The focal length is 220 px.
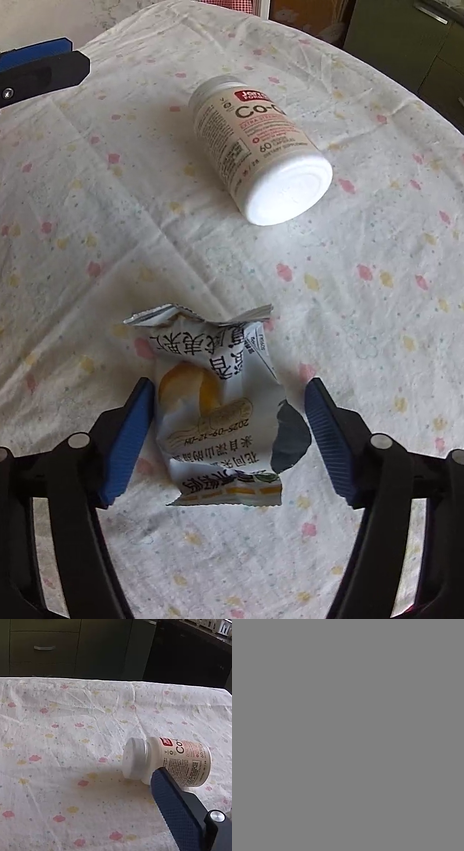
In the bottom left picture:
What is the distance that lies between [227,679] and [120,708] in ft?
2.677

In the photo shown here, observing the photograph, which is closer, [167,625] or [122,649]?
[167,625]

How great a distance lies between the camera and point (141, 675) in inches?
57.82

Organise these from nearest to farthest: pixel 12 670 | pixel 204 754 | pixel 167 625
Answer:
pixel 204 754 < pixel 167 625 < pixel 12 670

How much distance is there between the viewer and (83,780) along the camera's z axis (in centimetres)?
19.6

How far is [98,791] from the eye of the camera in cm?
19.1

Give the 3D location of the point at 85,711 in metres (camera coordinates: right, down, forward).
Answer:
(-0.039, -0.030, 0.276)

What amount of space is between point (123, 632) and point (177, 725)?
1342 millimetres

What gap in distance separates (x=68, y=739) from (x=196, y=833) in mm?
183

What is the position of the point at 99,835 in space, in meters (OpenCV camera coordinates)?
(-0.010, 0.080, 0.158)

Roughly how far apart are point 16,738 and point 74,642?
4.265 feet

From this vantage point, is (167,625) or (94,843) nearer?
(94,843)

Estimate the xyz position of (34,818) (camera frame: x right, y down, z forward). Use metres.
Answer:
(-0.060, 0.067, 0.152)

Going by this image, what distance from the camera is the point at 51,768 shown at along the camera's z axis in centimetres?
19.6

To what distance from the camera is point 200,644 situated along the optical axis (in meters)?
0.982

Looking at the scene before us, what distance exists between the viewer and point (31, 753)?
20.3 centimetres

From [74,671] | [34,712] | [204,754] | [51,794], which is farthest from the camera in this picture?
[74,671]

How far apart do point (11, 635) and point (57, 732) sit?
3.950 ft

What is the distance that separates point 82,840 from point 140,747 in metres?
0.091

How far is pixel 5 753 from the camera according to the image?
0.191m

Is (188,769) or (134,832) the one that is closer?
(134,832)

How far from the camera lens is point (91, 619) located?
1.280 m

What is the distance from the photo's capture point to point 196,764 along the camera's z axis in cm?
19.2
